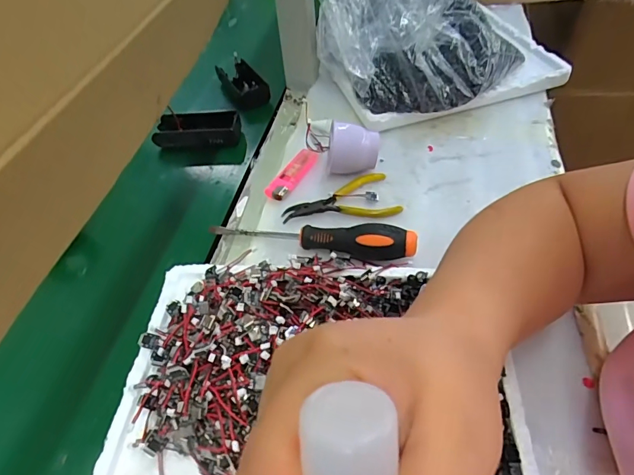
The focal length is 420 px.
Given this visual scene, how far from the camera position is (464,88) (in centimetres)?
48.5

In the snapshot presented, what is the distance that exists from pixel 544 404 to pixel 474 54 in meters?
0.390

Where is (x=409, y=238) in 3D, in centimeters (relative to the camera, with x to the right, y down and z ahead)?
(8.1, 0.1, 36.7)

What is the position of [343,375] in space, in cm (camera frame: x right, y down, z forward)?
(0.7, 3.8, 11.7)

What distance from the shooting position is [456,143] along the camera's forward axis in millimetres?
489

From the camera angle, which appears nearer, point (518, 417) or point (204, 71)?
point (518, 417)

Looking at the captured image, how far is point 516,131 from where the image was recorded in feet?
1.650

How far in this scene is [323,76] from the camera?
601mm

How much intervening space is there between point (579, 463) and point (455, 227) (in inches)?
8.33

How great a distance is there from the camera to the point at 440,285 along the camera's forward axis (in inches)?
9.22

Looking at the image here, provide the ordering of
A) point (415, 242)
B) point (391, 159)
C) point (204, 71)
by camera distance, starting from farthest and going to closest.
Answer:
point (204, 71) → point (391, 159) → point (415, 242)

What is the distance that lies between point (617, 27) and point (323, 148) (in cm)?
82.2

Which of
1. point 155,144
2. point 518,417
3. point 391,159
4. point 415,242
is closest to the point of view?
point 518,417

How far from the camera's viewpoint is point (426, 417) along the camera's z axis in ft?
0.388

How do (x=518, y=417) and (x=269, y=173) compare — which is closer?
(x=518, y=417)

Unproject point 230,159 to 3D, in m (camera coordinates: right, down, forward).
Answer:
(-0.110, -0.099, 0.533)

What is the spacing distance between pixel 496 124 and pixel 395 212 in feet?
0.643

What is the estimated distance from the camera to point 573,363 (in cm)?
31.4

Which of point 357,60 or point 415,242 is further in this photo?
point 357,60

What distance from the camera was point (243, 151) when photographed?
0.533 meters

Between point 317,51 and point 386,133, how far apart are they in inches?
5.77

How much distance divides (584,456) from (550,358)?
0.216 ft

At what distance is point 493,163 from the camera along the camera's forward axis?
18.50 inches
